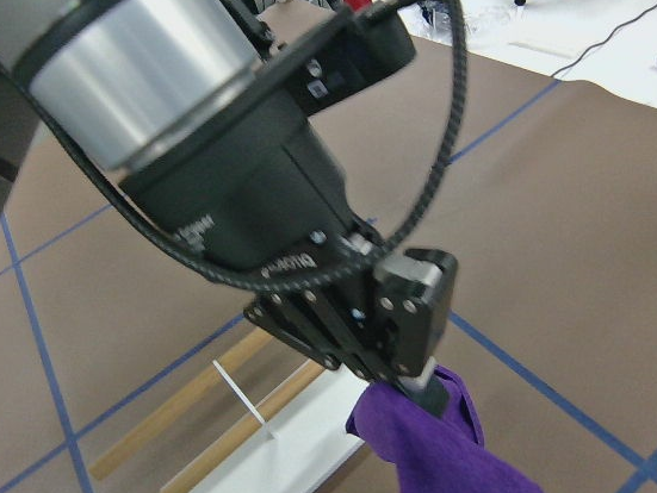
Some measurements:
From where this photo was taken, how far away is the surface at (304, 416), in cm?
55.8
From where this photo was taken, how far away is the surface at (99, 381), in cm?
67.6
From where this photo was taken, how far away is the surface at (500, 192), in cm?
68.5
